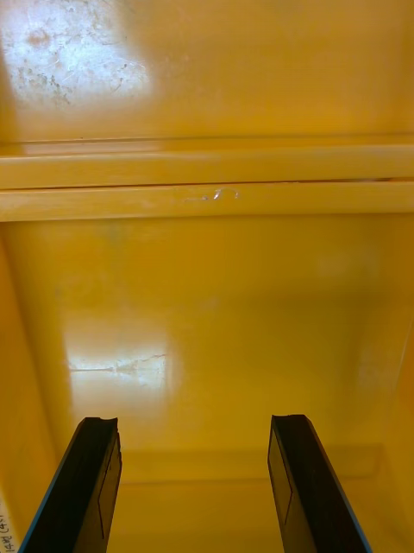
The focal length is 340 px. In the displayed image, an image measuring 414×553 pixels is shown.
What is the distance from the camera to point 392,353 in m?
0.270

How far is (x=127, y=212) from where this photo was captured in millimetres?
165

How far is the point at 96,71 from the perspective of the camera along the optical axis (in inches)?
7.86

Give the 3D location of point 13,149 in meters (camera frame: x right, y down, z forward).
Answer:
(-0.119, -0.075, 0.215)

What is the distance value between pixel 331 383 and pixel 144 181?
22.7 centimetres

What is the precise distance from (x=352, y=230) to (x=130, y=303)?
0.167 m

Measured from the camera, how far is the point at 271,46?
19.5 centimetres

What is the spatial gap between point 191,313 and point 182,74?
0.521 feet

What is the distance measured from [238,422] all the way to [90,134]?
25.6cm

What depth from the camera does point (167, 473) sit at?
0.317 meters

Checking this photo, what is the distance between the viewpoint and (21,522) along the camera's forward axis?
25.4 cm

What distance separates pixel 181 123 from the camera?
210 mm

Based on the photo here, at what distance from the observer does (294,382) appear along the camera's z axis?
280mm

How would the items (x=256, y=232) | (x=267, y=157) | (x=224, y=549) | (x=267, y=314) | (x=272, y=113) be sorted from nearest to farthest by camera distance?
1. (x=267, y=157)
2. (x=272, y=113)
3. (x=256, y=232)
4. (x=267, y=314)
5. (x=224, y=549)

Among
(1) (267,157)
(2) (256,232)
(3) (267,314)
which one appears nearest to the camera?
(1) (267,157)

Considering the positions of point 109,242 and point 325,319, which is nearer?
point 109,242

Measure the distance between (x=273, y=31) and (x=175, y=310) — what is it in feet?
0.620

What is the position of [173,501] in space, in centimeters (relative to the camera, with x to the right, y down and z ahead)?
(-2.3, 21.6, 31.0)

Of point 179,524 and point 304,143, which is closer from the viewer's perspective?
point 304,143

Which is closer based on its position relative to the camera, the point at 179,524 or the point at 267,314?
the point at 267,314

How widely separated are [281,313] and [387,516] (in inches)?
8.37

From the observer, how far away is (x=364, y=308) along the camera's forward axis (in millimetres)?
255

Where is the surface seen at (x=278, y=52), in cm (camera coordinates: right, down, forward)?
(4.6, -12.6, 19.6)
